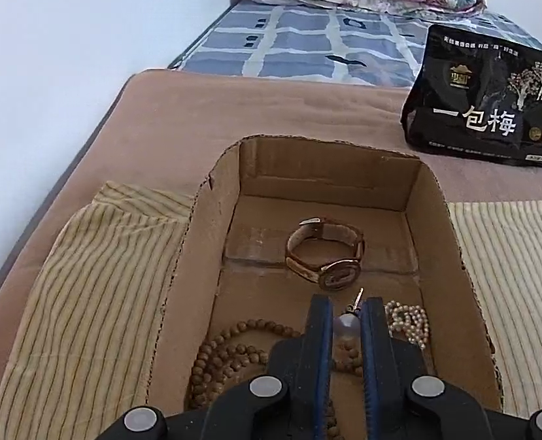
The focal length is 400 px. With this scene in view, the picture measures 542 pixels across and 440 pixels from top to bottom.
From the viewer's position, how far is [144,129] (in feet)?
1.521

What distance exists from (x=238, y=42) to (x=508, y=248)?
674 mm

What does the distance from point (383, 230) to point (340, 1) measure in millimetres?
922

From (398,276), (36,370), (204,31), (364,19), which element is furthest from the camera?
(364,19)

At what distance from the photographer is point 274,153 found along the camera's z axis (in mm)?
341

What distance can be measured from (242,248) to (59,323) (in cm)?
15.5

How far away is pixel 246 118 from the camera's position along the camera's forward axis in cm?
49.0

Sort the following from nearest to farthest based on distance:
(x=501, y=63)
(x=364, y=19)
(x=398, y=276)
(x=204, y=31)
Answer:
(x=398, y=276), (x=501, y=63), (x=204, y=31), (x=364, y=19)

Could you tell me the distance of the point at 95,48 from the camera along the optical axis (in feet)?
1.433

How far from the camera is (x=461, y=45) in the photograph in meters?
0.382

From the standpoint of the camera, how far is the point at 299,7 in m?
1.023

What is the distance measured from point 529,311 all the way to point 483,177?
0.630 feet

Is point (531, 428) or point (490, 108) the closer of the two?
point (531, 428)

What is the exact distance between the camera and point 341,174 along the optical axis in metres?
0.344

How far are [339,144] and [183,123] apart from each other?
0.228 meters

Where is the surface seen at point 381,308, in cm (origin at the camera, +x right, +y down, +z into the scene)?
(3.0, 2.5, 10.9)

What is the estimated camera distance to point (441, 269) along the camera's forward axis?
264mm

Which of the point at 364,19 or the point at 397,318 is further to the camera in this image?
the point at 364,19

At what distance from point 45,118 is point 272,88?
0.316 m

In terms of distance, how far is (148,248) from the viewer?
1.056ft

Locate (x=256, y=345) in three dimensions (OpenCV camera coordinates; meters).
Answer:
(-0.011, 0.082, 0.256)

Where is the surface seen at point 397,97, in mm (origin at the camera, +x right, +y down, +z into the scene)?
(181, -180, 549)

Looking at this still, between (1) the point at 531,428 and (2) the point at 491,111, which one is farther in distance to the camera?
(2) the point at 491,111
